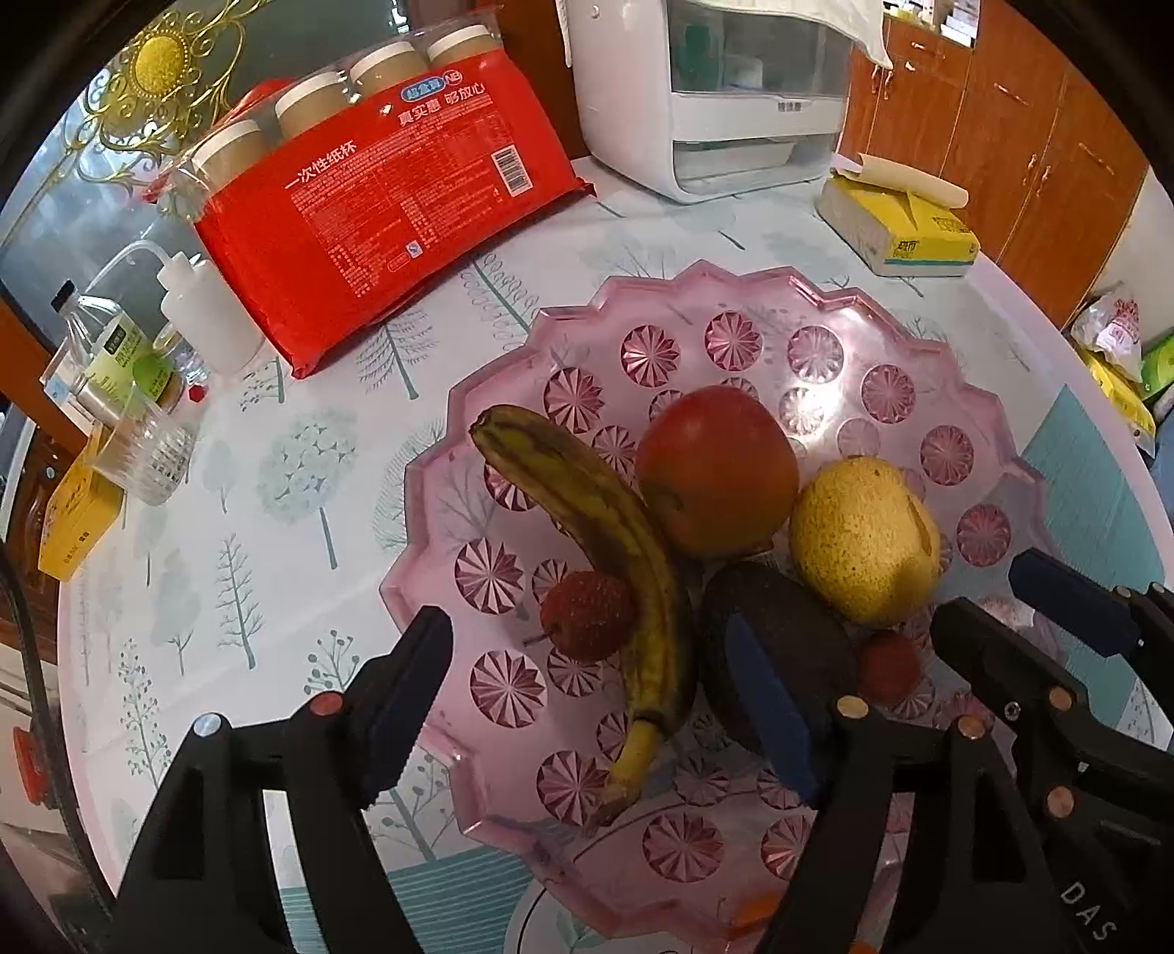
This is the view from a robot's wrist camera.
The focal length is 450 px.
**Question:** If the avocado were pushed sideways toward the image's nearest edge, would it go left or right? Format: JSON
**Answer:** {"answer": "right"}

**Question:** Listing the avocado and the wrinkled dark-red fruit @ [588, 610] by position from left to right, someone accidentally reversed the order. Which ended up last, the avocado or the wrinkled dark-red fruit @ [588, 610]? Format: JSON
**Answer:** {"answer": "the wrinkled dark-red fruit"}

